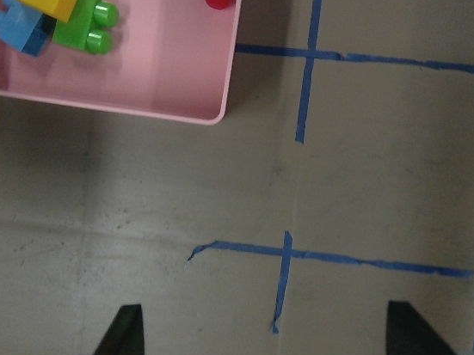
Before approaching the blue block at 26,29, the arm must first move 24.5 cm to the left and 18.0 cm up.
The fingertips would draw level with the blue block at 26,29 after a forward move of 30.8 cm.
